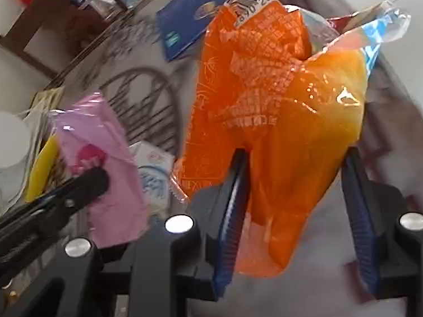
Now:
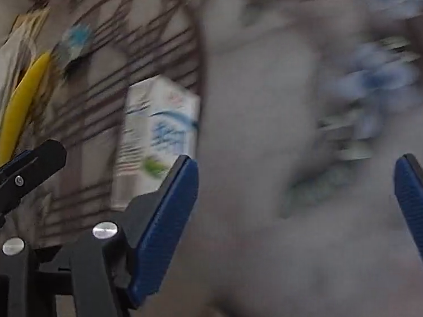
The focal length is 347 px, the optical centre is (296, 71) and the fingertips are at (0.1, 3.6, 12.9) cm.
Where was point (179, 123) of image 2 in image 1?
[158, 174]
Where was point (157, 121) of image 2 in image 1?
[141, 172]
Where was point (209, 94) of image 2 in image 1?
[181, 154]
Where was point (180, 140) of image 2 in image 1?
[160, 186]
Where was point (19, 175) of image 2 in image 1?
[68, 198]
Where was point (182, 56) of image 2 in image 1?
[164, 127]
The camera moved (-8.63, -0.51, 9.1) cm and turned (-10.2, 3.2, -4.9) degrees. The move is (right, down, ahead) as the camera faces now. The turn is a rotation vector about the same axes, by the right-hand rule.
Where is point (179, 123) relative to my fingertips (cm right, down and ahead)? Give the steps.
Same point in image 1: (158, 174)
Lens distortion: too large to triangulate
Depth ≈ 27.6 cm
Right of the camera ≈ -9.8 cm
Down from the camera ≈ 4.4 cm
From the fingertips = (right, down, depth) - fingertips = (-9.8, 4.4, 27.6) - (0.1, 3.6, 12.9) = (-9.9, 0.8, 14.7) cm
Would the fingertips close on that exact spot? no
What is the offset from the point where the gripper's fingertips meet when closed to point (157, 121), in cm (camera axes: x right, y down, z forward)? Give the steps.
Same point in image 1: (141, 172)
Lens distortion: too large to triangulate
Depth ≈ 25.6 cm
Right of the camera ≈ -11.0 cm
Down from the camera ≈ 3.9 cm
From the fingertips = (right, down, depth) - fingertips = (-11.0, 3.9, 25.6) - (0.1, 3.6, 12.9) = (-11.1, 0.3, 12.7) cm
Would the fingertips close on that exact spot? no
